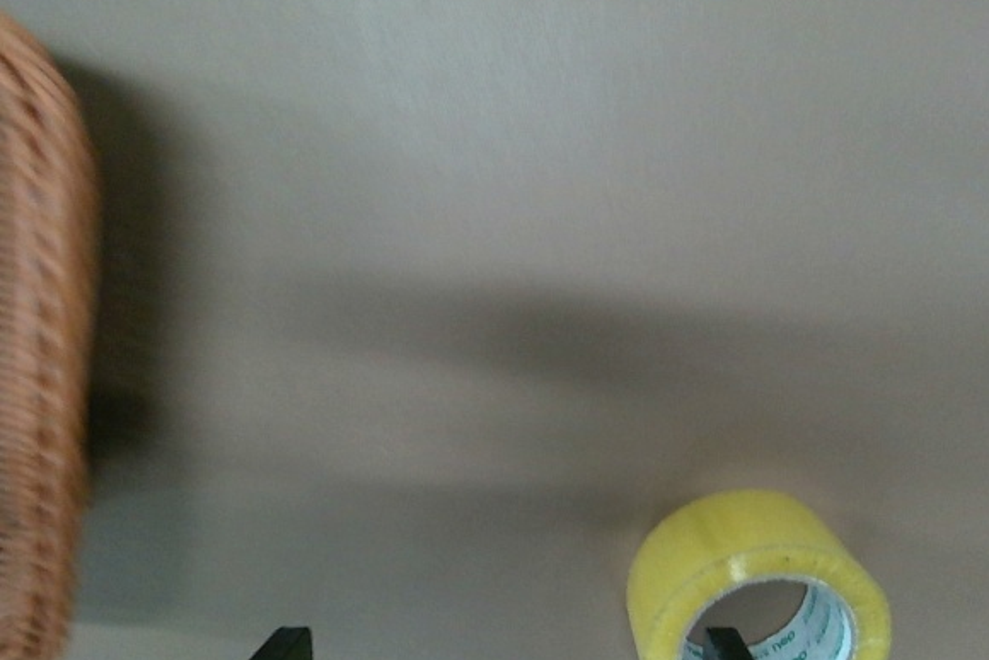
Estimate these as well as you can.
Trimming one side off the image so that the tape stays in, which side goes, the left or right?
Answer:
Left.
Relative to the tape, is a leftward gripper move in the camera view a move away from or toward it?
Answer:
Away from.
